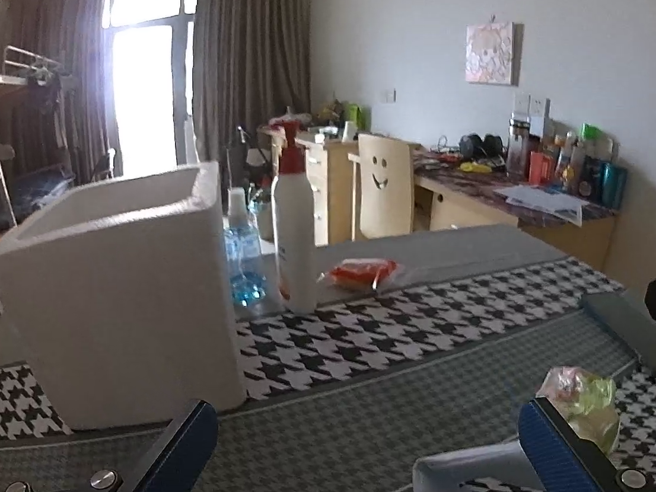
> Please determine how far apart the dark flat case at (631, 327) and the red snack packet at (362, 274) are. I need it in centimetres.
34
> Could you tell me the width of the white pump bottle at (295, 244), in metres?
0.04
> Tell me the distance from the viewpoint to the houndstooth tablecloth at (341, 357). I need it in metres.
0.33
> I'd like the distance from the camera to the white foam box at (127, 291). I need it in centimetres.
19
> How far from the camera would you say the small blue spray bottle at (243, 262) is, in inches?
15
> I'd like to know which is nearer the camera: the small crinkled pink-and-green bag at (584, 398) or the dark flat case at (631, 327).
small crinkled pink-and-green bag
